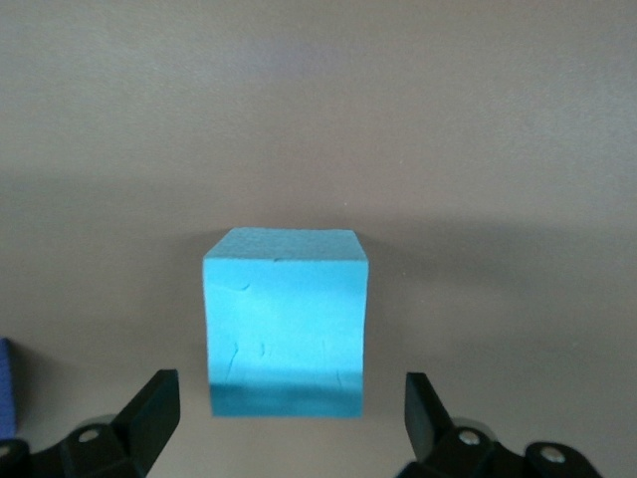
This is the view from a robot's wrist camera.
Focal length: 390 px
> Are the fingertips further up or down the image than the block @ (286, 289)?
down
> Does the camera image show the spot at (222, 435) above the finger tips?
no
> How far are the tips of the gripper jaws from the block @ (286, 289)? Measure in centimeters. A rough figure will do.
approximately 5 centimeters
